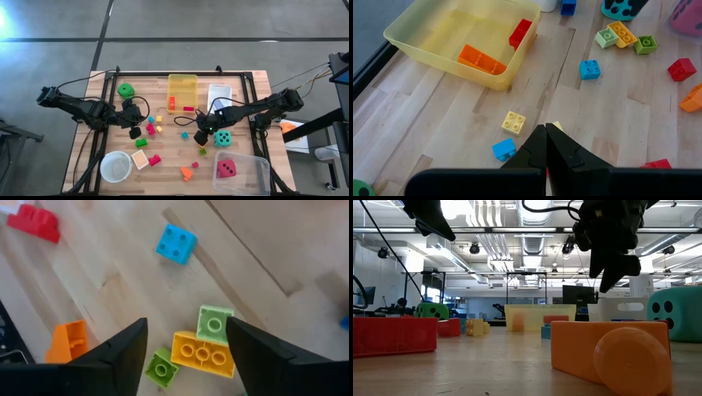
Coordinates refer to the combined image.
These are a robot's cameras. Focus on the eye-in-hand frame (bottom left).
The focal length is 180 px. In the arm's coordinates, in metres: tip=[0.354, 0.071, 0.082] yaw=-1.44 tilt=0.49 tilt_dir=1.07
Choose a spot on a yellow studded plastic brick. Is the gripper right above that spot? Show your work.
Yellow studded plastic brick: pixel (203, 353)
Going straight down, the gripper lands at: (213, 311)
Error right in the image ≈ -0.009 m
Error up in the image ≈ -0.045 m
Image right, in the arm's axes = (cos(yaw), sin(yaw)) = (cos(-1.44), sin(-1.44)) = (0.130, -0.991)
Image up, in the arm's axes = (-sin(yaw), cos(yaw)) = (0.991, 0.130)
Move = error right · image right + error up · image up = -0.009 · (0.130, -0.991) + (-0.045) · (0.991, 0.130) = (-0.046, 0.003) m
New position = tip + move = (0.354, 0.071) + (-0.046, 0.003) = (0.308, 0.074) m
Length of the move = √((-0.046)² + 0.003²) = 0.046 m
Lined up (within 0.02 m)? 0.046 ≥ 0.02, so no
